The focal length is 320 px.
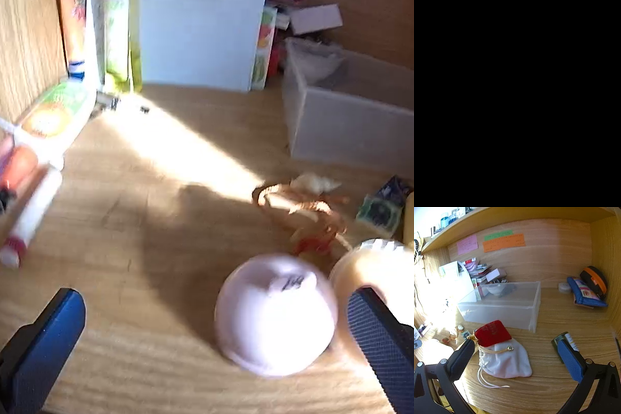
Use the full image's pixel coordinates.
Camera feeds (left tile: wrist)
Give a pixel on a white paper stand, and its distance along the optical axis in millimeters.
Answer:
(196, 3), 305 millimeters

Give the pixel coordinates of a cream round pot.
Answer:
(406,280)

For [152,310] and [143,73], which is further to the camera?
[143,73]

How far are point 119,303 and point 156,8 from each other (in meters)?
0.319

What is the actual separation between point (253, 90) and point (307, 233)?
236mm

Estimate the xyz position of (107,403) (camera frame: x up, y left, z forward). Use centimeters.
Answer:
(-9.8, 5.0, 13.1)

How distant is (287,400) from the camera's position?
13.7 centimetres

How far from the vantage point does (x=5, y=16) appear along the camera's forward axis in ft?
0.677

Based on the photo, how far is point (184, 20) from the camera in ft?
1.053

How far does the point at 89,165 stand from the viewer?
0.256 meters

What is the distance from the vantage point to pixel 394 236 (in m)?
0.218

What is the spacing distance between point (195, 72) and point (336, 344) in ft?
1.097

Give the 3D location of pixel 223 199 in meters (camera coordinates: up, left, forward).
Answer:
(0.005, -0.012, 0.239)

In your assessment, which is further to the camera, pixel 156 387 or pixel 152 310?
pixel 152 310

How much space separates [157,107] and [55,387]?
28.7 centimetres

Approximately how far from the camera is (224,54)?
0.347 metres

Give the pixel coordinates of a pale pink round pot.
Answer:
[275, 316]

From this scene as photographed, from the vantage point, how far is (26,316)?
15.7cm

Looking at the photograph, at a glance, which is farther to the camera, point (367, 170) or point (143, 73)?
point (143, 73)

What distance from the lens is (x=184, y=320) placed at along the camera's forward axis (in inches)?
6.63
